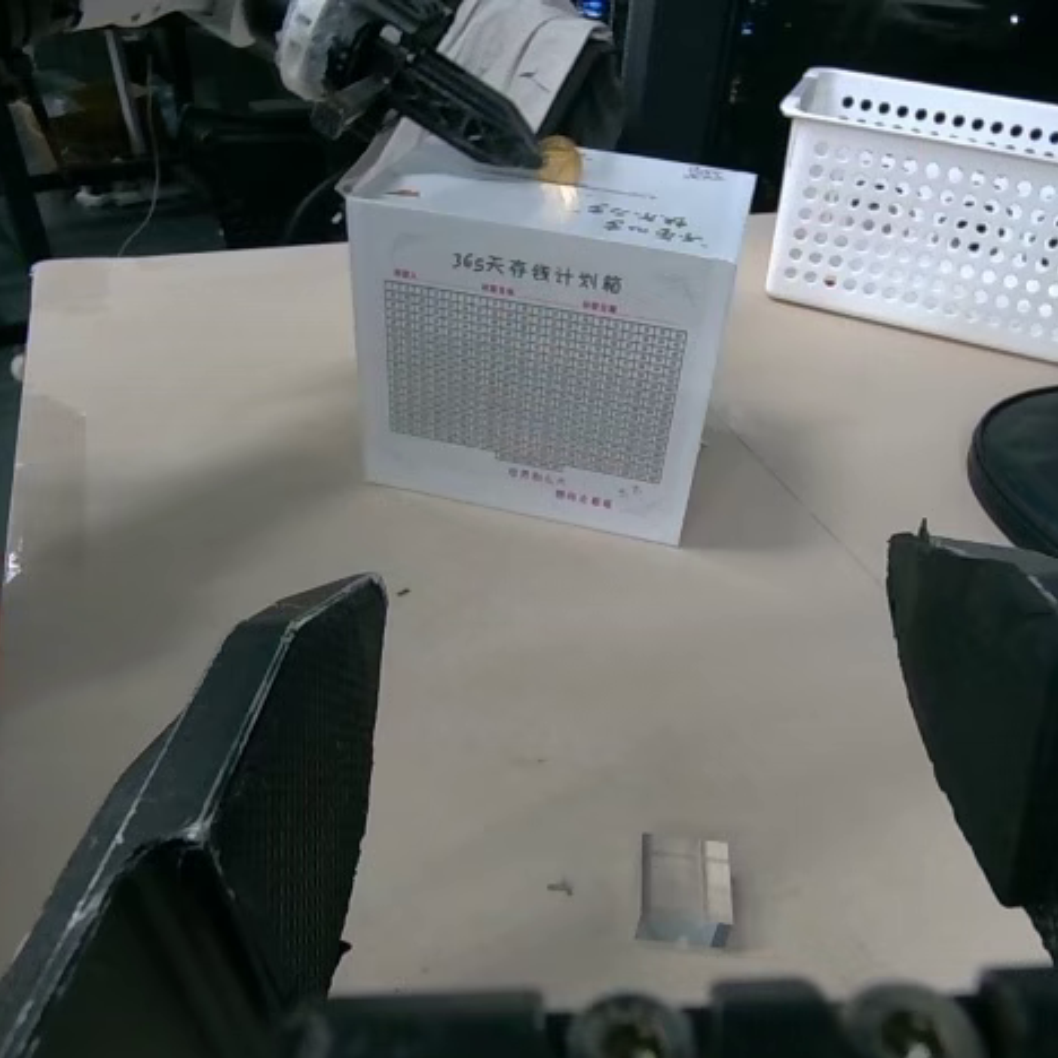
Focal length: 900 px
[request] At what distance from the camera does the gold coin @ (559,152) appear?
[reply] 429 millimetres
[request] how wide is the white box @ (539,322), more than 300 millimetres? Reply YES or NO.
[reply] NO
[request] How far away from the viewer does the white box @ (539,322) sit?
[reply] 378 millimetres
